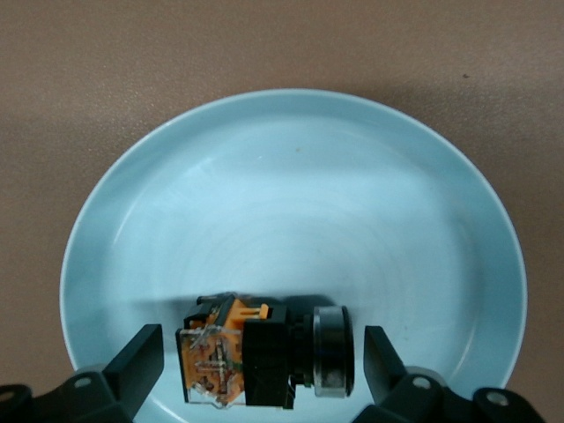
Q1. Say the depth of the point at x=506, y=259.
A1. 13.2 cm

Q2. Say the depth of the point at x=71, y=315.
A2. 13.8 cm

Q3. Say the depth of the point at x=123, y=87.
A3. 13.4 cm

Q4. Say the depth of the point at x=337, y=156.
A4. 13.2 cm

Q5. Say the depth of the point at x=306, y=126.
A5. 12.8 cm

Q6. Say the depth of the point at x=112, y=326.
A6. 15.1 cm

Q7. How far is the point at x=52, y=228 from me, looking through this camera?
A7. 15.0 cm

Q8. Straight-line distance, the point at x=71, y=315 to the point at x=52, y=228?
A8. 4.0 cm

